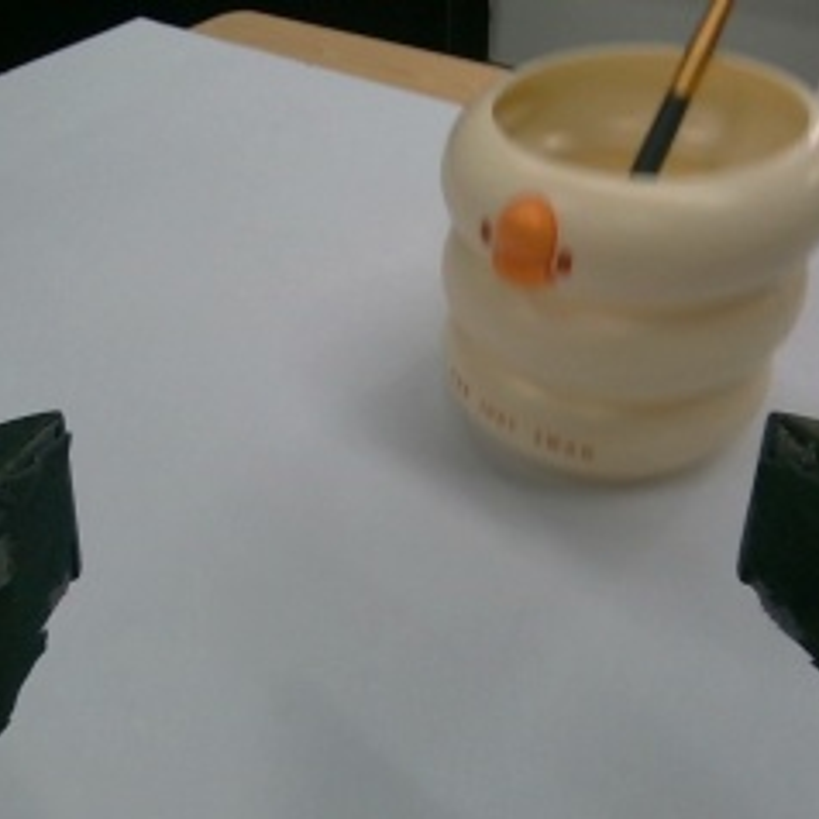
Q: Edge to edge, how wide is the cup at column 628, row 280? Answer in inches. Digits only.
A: 3.6
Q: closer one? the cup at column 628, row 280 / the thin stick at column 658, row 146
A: cup
